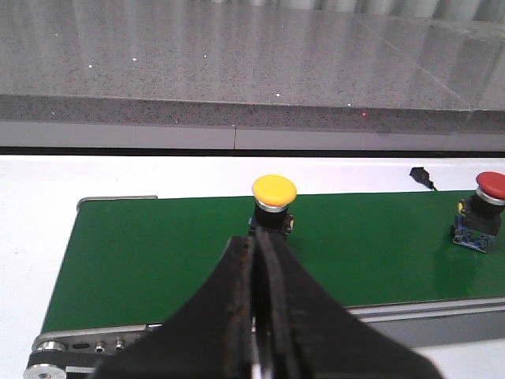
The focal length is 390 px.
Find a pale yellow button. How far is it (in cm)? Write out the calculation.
Pixel: (274, 189)
Edges: (252, 190), (296, 190)
Size in the image = 296 - 252 = 44 px
Real size ~ 3.7 cm
Depth = focal length * real size / size in the image = 390 * 3.7 / 44 = 32.8 cm
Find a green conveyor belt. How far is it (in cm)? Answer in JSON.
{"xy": [139, 256], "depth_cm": 34.8}
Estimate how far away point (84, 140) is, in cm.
58.0
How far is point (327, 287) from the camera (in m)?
0.34
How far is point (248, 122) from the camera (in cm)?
58.0
